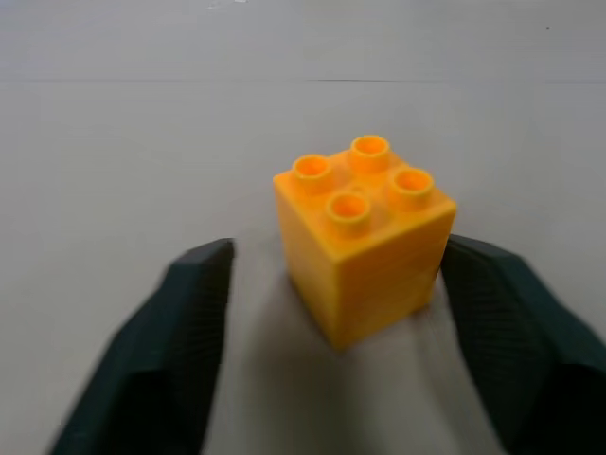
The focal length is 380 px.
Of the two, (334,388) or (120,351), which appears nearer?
(120,351)

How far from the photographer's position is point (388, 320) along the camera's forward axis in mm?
98

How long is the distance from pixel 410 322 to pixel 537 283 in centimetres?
3.9

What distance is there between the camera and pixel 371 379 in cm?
9.1

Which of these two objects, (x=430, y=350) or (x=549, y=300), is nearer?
(x=549, y=300)

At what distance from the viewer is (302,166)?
0.09 m

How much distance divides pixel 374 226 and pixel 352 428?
4.6 centimetres

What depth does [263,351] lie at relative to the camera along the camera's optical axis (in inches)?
3.78

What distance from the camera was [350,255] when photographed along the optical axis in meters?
0.07

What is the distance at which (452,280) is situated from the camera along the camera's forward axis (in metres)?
0.09

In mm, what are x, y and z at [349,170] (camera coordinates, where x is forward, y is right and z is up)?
(91, 11, 14)

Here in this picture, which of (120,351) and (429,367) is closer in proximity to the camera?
(120,351)

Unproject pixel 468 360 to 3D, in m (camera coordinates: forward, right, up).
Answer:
(0.081, 0.036, -0.029)

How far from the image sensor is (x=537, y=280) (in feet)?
0.22

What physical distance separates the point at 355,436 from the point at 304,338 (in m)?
0.03

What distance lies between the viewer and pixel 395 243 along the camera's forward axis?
3.03 inches

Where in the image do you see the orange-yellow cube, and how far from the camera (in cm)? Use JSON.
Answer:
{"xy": [365, 243], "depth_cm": 7.5}

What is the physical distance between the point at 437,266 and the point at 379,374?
3.1 cm
